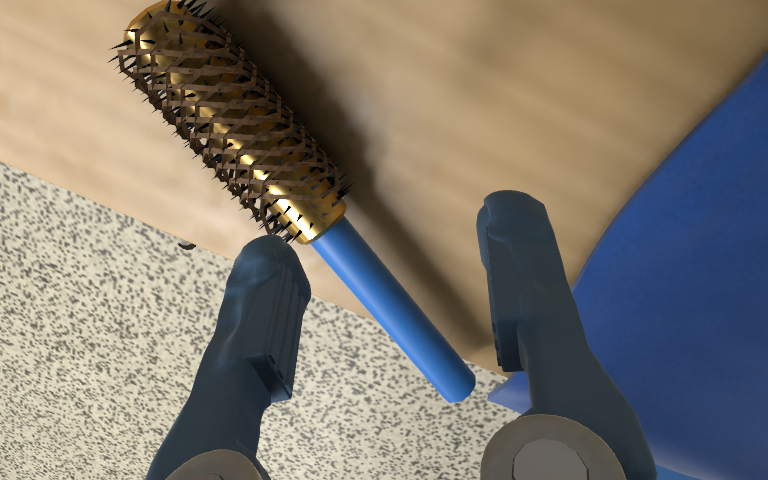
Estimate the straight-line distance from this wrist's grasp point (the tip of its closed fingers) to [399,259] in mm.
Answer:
135

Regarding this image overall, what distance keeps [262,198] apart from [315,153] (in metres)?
0.031

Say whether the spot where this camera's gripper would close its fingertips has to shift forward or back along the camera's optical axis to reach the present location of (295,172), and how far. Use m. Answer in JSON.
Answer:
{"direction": "forward", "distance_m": 0.082}

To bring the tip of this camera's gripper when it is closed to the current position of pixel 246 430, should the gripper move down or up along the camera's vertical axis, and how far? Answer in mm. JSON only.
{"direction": "down", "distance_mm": 33}

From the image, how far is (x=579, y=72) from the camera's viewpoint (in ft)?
0.661

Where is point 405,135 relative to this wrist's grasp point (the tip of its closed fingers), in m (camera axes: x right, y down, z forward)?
(0.009, -0.054, 0.103)

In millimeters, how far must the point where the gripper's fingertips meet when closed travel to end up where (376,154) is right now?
119

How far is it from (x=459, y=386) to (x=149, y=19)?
22.1cm

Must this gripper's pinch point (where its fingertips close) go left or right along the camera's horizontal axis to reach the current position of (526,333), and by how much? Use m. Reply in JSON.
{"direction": "right", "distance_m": 0.024}

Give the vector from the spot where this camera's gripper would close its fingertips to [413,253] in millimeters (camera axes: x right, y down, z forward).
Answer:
(15, 5, 132)

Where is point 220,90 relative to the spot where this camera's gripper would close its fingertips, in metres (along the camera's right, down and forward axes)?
(-0.067, -0.063, 0.062)

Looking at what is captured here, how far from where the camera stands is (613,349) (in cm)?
25.9

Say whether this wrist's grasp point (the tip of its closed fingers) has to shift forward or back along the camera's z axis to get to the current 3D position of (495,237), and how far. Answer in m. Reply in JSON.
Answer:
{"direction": "back", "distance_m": 0.021}

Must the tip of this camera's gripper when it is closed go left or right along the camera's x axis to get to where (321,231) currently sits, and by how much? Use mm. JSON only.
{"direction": "left", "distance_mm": 30}

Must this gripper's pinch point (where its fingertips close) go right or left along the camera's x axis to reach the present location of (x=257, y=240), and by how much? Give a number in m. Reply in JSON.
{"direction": "left", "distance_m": 0.034}

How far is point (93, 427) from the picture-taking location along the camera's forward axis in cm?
169.7

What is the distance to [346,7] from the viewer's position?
204 millimetres

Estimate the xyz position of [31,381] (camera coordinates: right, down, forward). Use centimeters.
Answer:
(-124.5, 50.0, 163.1)

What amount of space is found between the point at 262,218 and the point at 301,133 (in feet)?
0.137

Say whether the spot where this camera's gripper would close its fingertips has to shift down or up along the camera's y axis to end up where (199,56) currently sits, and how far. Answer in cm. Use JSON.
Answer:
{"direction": "up", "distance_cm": 7.5}
